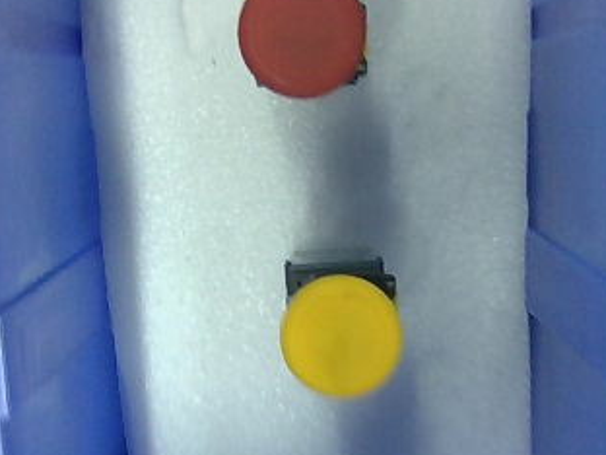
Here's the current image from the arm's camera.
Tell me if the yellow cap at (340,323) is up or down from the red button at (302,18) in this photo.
down
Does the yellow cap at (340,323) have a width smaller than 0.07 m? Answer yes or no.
yes
